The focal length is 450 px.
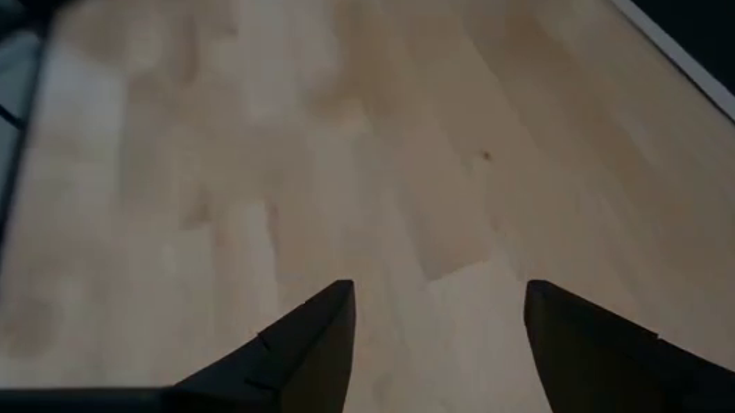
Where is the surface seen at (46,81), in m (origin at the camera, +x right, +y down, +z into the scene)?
(-0.363, -0.142, 0.534)

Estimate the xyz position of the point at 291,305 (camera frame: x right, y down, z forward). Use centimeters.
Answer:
(-4.4, 5.9, 26.8)

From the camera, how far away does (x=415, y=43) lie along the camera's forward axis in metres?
0.334

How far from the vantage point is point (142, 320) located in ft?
1.006

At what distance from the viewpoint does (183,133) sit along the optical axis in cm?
38.8

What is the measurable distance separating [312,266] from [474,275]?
99 mm

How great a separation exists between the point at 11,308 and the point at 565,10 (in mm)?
468

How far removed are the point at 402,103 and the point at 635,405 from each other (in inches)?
10.60

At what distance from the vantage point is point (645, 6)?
22.8 centimetres

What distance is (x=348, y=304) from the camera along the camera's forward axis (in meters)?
0.093

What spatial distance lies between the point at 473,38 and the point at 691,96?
0.468ft

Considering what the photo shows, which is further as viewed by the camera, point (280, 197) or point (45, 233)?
point (45, 233)

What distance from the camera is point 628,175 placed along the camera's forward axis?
228 mm

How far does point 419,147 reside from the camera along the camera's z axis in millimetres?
288

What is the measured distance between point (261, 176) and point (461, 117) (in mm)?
147

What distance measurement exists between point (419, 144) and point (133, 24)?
407 mm

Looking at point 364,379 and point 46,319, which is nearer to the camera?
point 364,379

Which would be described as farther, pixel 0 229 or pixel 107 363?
pixel 0 229

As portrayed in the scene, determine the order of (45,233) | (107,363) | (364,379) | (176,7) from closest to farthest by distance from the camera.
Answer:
(364,379) < (107,363) < (45,233) < (176,7)

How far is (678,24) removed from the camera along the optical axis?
207 millimetres

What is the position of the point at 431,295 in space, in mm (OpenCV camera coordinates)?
(35, 48, 237)

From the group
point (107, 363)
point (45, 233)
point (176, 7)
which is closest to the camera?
point (107, 363)

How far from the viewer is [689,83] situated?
0.238m
